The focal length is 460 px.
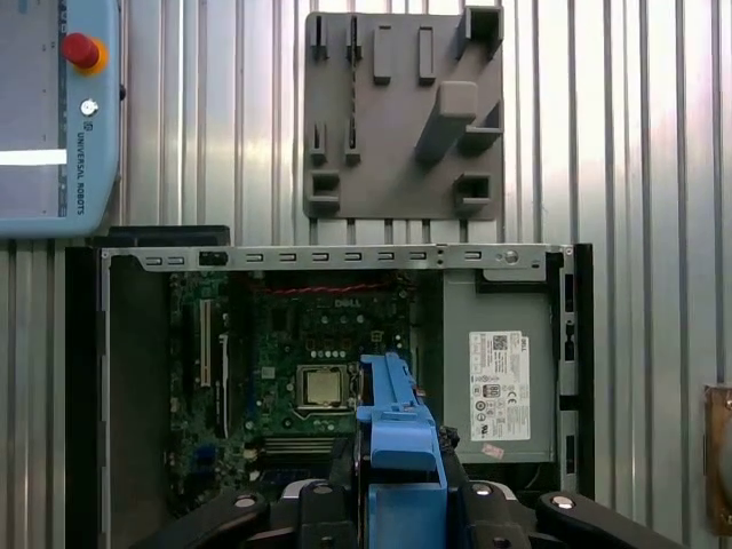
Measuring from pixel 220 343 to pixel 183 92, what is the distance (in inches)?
10.88

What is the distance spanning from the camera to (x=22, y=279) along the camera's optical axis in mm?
472

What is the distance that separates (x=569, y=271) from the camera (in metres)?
0.31

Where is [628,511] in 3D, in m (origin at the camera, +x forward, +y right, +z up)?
(0.479, 0.282, -0.247)

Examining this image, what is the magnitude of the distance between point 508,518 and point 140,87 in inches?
20.88

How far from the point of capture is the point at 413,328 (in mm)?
465

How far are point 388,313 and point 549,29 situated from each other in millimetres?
355

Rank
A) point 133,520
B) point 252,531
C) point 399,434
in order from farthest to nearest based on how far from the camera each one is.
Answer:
point 133,520 → point 399,434 → point 252,531

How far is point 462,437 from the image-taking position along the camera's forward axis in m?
0.32

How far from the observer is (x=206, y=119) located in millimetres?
476

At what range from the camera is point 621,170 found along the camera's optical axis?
484 millimetres

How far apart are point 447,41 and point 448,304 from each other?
1.015 feet

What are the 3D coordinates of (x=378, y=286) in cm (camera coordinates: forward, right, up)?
(46.1, 1.4, -0.6)

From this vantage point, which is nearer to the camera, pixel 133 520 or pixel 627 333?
pixel 133 520

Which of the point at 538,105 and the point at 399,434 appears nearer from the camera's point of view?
the point at 399,434

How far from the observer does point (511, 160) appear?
0.48m

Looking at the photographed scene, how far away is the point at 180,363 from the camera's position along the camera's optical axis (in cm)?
45.5

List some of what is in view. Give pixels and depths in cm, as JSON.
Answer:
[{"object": "teach pendant", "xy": [57, 116], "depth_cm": 43.8}, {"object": "grey power supply", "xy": [499, 383], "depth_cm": 32.1}, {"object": "motherboard", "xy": [308, 342], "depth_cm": 45.6}]
